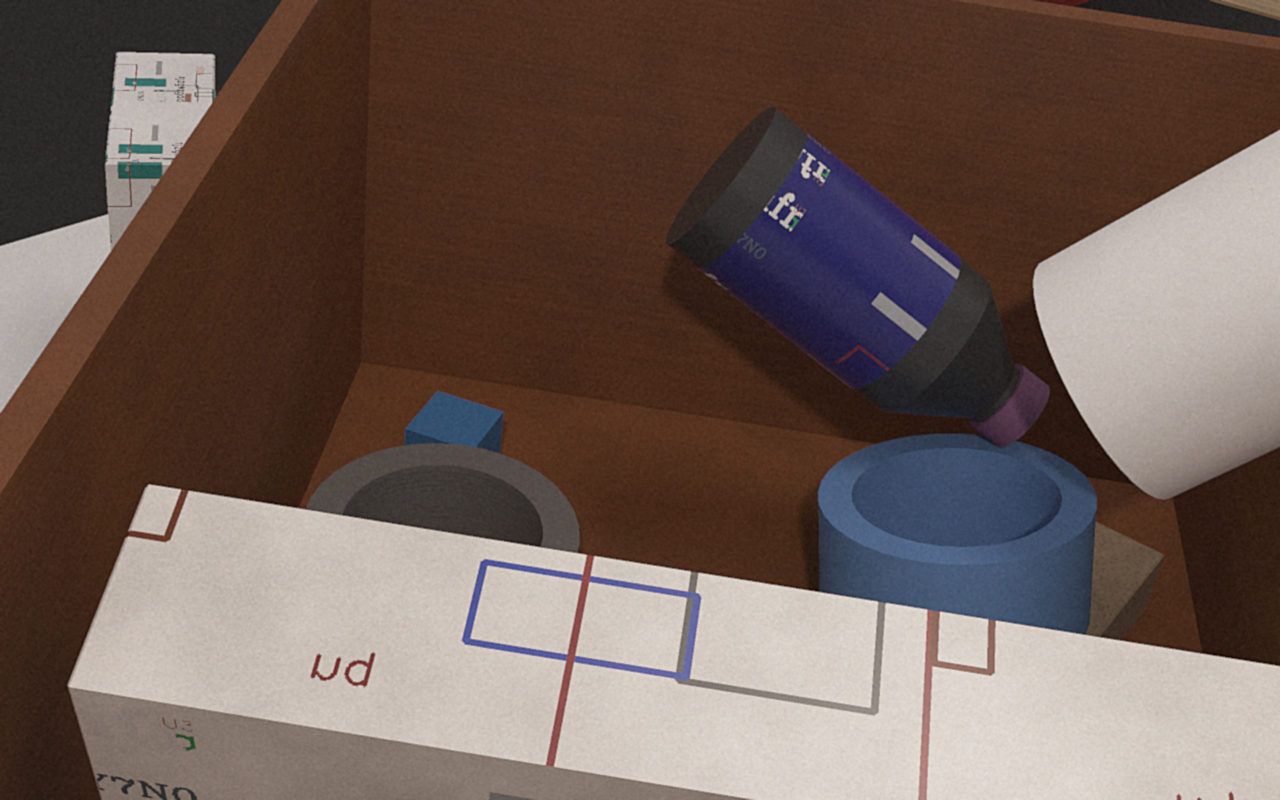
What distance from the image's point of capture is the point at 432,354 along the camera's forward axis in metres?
0.860

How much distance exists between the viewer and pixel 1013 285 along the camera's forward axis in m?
0.804

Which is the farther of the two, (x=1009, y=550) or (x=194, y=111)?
(x=194, y=111)

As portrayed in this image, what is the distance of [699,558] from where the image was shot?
0.781m

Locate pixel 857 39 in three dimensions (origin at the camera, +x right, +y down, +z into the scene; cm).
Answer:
(8.7, -14.4, 74.9)

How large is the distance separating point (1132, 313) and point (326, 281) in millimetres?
332

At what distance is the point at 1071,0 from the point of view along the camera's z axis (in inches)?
125.74

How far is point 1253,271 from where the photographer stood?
567mm

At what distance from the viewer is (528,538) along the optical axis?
732 millimetres

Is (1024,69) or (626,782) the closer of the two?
(626,782)

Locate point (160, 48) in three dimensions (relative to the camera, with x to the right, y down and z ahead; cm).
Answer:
(-69.4, -50.8, 271.3)

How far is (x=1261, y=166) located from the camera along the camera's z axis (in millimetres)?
578

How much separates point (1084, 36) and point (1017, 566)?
0.225m

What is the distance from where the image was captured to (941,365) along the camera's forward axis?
678mm

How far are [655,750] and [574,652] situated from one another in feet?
0.103

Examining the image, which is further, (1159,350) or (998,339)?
(998,339)

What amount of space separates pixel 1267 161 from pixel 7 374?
1.784ft
